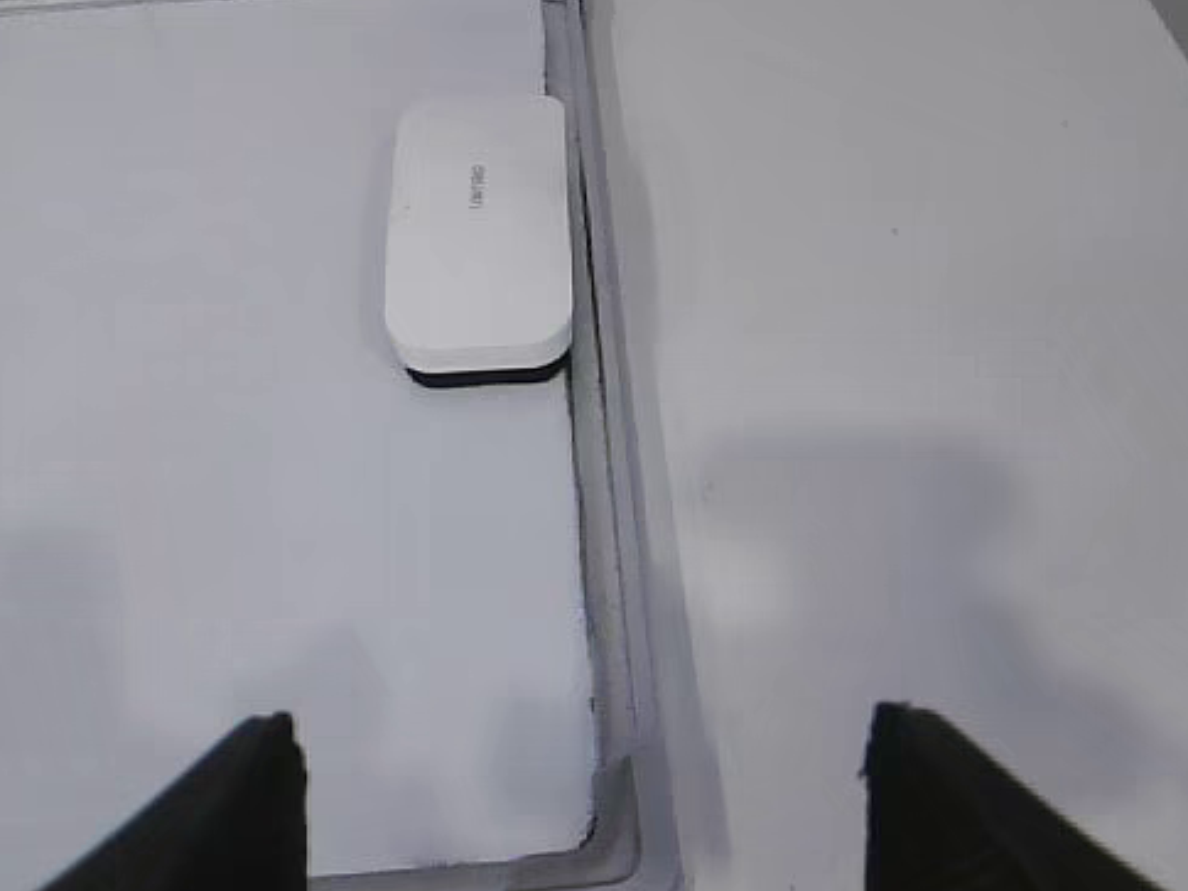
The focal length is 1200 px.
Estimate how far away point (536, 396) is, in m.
0.398
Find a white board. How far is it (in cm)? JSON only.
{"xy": [136, 499], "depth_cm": 37.9}
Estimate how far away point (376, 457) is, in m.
0.386
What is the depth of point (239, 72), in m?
0.518
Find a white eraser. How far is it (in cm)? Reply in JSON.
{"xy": [479, 298], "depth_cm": 38.8}
